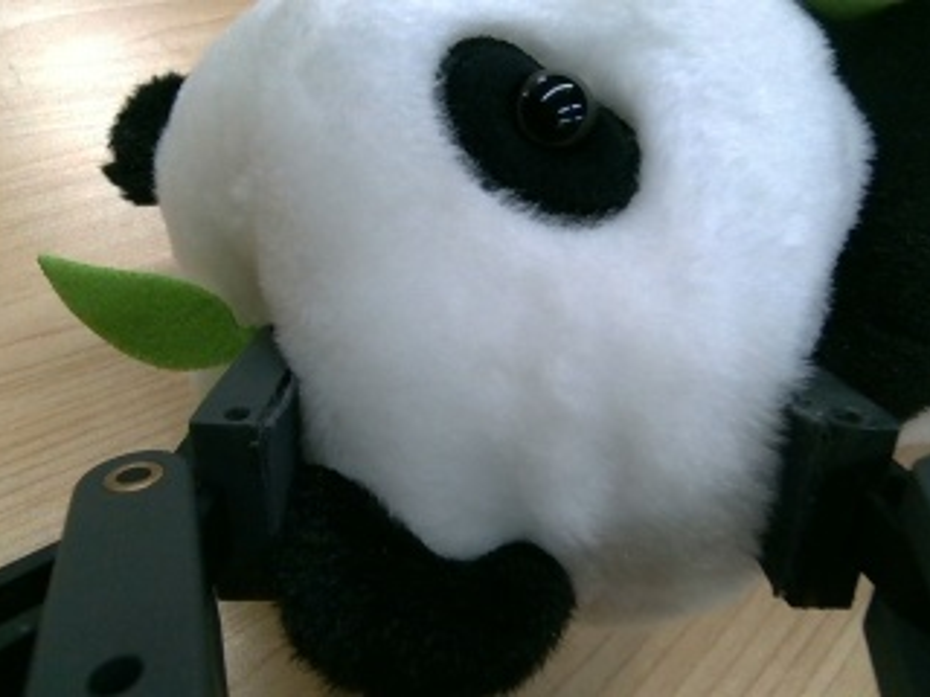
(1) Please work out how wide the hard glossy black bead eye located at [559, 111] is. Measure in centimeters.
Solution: 1.1 cm
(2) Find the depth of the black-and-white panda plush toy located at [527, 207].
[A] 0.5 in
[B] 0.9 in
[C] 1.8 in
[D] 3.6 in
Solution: D
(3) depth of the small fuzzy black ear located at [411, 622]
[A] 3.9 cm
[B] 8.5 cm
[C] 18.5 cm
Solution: B
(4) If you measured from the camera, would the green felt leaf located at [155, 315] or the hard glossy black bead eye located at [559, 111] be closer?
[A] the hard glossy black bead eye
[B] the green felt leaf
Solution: A
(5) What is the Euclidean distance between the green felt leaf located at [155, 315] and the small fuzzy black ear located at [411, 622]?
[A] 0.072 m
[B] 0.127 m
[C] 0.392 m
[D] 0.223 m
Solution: A
